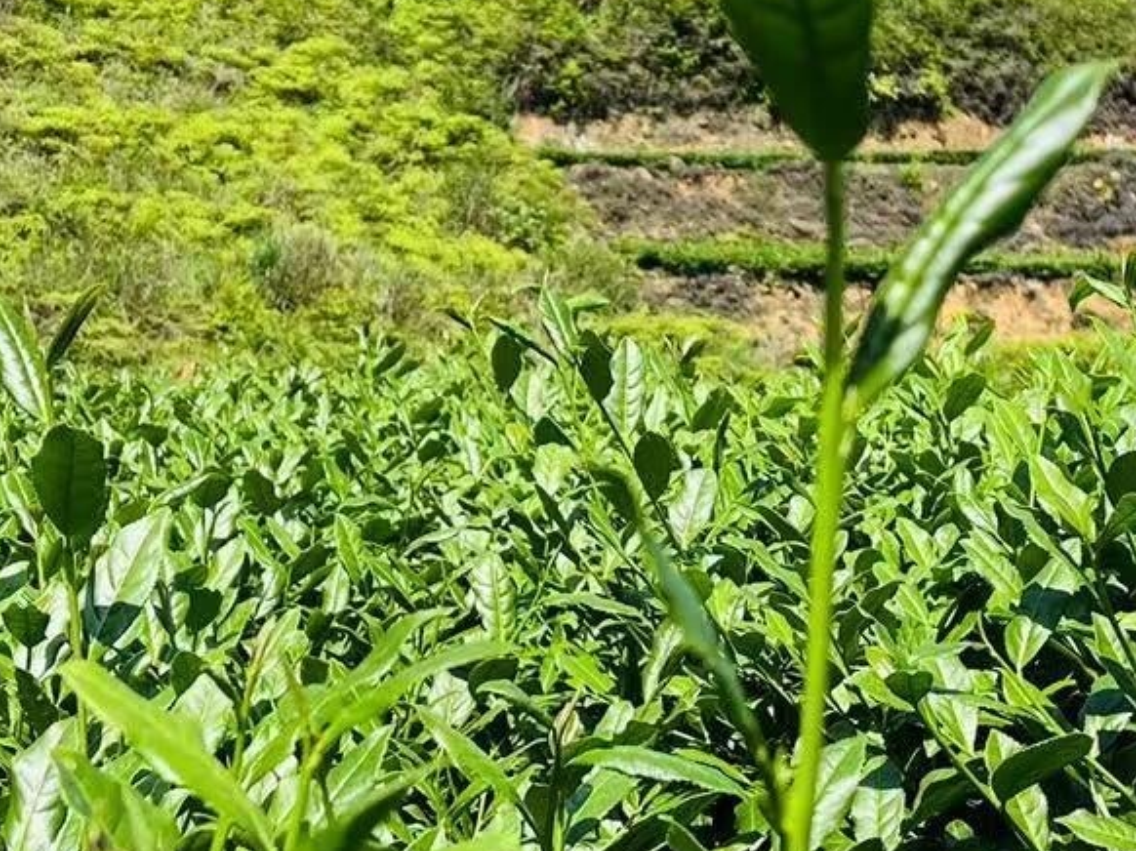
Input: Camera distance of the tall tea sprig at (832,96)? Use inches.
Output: 10.6in
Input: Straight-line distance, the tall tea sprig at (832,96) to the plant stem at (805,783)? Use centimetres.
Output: 8.4cm
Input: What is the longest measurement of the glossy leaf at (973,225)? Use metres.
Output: 0.049m
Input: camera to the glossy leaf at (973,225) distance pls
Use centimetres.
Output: 27.8cm
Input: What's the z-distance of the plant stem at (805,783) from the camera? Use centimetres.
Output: 29.2cm
